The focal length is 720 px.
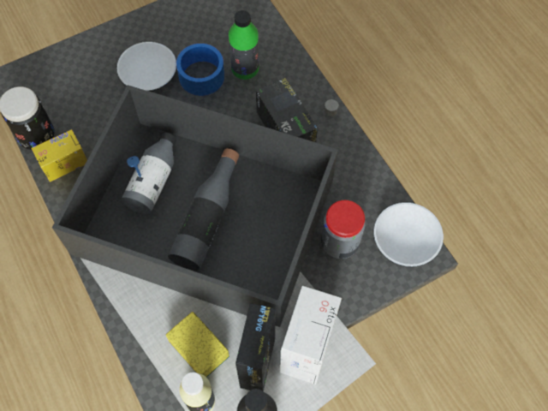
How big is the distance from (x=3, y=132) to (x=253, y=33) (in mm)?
1077

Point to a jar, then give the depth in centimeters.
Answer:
(26,117), 129.5 centimeters

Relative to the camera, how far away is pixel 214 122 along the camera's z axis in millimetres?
1306

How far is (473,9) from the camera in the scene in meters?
2.326

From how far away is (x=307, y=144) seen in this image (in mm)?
1261

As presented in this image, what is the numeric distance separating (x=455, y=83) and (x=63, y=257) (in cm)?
125.8

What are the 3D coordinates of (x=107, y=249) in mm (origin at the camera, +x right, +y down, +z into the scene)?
(-274, 73, 1191)

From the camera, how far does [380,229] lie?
1306mm

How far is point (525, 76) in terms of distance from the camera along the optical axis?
221.7 cm

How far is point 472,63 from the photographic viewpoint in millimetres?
2236

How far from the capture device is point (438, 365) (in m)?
1.837

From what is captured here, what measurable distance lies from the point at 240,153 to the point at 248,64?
18.3 cm

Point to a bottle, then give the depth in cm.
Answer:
(151, 175), 130.2 cm

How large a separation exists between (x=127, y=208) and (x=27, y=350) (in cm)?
72.3

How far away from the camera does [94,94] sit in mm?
1446

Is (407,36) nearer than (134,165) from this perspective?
No

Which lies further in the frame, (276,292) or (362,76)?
(362,76)

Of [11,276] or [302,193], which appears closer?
[302,193]

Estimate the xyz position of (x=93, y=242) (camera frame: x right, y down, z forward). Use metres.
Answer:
(-0.295, 0.061, 1.184)
